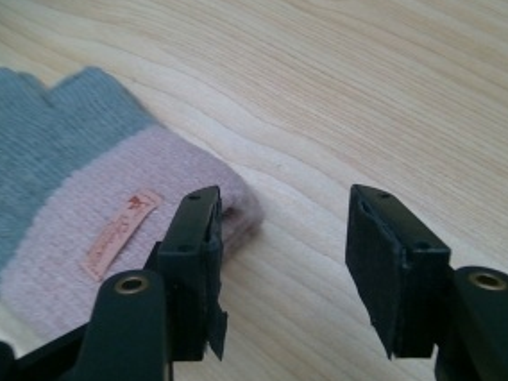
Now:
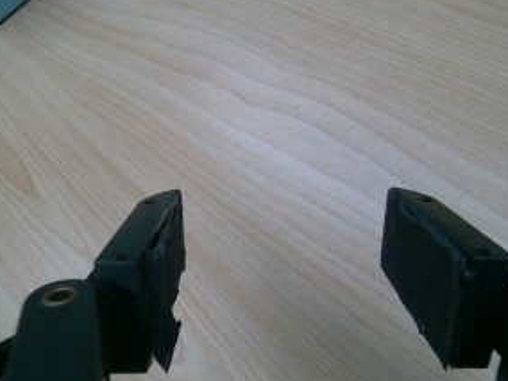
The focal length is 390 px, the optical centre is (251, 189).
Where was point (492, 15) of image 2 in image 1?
[475, 82]
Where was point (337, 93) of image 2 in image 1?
[323, 154]
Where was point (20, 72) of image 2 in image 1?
out of view
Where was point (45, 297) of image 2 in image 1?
on the gripper
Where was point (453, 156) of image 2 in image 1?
[445, 234]
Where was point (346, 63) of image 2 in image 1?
[331, 120]
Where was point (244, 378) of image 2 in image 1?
out of view
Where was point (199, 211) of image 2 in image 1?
hidden
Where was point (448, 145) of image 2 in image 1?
[439, 222]
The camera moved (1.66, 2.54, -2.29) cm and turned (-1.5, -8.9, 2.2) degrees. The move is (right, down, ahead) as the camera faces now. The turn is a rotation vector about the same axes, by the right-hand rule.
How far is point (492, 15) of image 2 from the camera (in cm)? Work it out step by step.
In image 1: (475, 82)
Lens distortion: small
With the camera's turn undone = (475, 82) rotated by (1.5, 8.9, -2.2) degrees = (561, 47)
Disparity in x = 561 - 492 = 69 px
Pixels from centre = 561 - 251 = 310 px
Depth = (focal length * move right - pixels from centre * move ahead) / disparity = (390 * 1.66 - 310 * (-2.29)) / 69 = (647.4 - (-709.9)) / 69 = 1357.3 / 69 = 19.7 cm
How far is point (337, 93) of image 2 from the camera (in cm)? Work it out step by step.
In image 1: (323, 154)
Lens distortion: small
With the camera's turn undone = (323, 154) rotated by (1.5, 8.9, -2.2) degrees = (387, 138)
Disparity in x = 387 - 337 = 50 px
Pixels from centre = 387 - 251 = 136 px
Depth = (focal length * move right - pixels from centre * move ahead) / disparity = (390 * 1.66 - 136 * (-2.29)) / 50 = (647.4 - (-311.44)) / 50 = 958.84 / 50 = 19.2 cm
